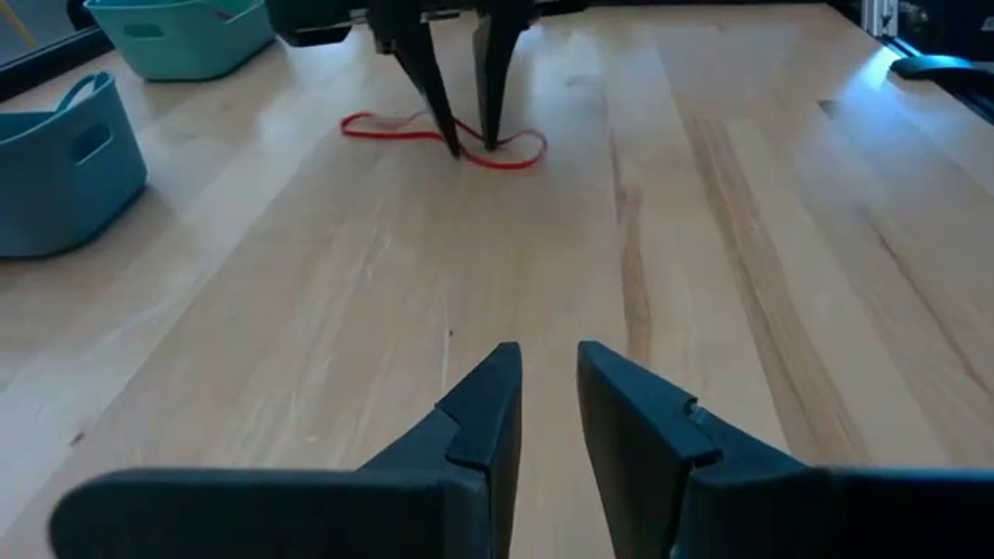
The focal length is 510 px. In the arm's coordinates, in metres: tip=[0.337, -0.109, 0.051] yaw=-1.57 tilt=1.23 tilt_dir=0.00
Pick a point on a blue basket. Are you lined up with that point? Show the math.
Blue basket: at (73, 171)
Going straight down, the gripper lands at: (538, 503)
Offset right in the picture ≈ -0.216 m
Offset up in the picture ≈ 0.145 m
Picture right, in the arm's axes = (cos(yaw), sin(yaw)) = (cos(-1.57), sin(-1.57)) = (0.001, -1.000)
Picture up, in the arm's axes = (-sin(yaw), cos(yaw)) = (1.000, 0.001)
Move = offset right × picture right + offset up × picture up = -0.216 × (0.001, -1.000) + 0.145 × (1.000, 0.001) = (0.145, 0.216) m
Goal = tip + move = (0.337, -0.109) + (0.145, 0.216) = (0.482, 0.107) m
Length of the move = √(0.145² + 0.216²) = 0.260 m
Lined up (within 0.02 m)? 0.260 ≥ 0.02, so no
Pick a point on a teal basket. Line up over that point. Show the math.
Teal basket: at (184, 41)
Going straight down, the gripper lands at: (538, 503)
Offset right in the picture ≈ -0.265 m
Offset up in the picture ≈ 0.357 m
Picture right, in the arm's axes = (cos(yaw), sin(yaw)) = (cos(-1.57), sin(-1.57)) = (0.001, -1.000)
Picture up, in the arm's axes = (-sin(yaw), cos(yaw)) = (1.000, 0.001)
Move = offset right × picture right + offset up × picture up = -0.265 × (0.001, -1.000) + 0.357 × (1.000, 0.001) = (0.357, 0.265) m
Goal = tip + move = (0.337, -0.109) + (0.357, 0.265) = (0.694, 0.156) m
Length of the move = √(0.357² + 0.265²) = 0.445 m
Lined up before the move (within 0.02 m)? 0.445 ≥ 0.02, so no
